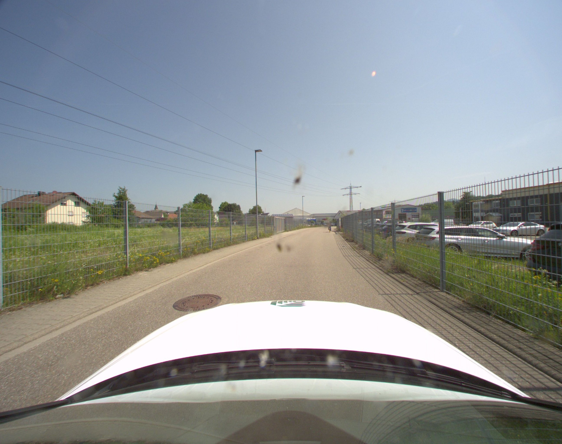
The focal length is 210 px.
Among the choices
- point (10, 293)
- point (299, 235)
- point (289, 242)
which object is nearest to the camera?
point (10, 293)

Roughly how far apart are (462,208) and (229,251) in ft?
29.8

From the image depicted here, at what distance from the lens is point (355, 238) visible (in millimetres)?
14437

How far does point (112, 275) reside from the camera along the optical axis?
219 inches

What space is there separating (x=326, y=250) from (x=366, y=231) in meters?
2.23

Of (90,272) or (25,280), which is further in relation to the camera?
(90,272)

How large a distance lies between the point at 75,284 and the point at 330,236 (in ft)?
63.1

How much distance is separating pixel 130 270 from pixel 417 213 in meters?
7.94

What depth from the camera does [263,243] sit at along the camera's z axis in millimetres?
14959

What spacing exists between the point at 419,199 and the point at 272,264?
4919mm

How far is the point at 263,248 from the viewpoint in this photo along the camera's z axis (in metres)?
11.9

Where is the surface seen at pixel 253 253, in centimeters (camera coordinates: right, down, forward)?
(-150, 156, 1002)

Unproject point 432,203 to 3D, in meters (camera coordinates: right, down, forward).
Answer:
(3.29, -0.39, 4.71)

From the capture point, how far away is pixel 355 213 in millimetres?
14367

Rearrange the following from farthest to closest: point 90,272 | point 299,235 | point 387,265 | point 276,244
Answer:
point 299,235, point 276,244, point 387,265, point 90,272

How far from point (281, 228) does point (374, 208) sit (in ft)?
68.2

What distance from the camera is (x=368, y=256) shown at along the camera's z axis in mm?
8833

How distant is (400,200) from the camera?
6354 millimetres

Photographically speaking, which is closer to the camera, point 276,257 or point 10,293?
point 10,293

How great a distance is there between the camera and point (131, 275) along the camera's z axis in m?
5.82

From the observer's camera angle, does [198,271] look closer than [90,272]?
No

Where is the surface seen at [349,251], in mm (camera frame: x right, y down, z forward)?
(3233, 1525, 10508)

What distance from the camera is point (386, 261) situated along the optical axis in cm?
664
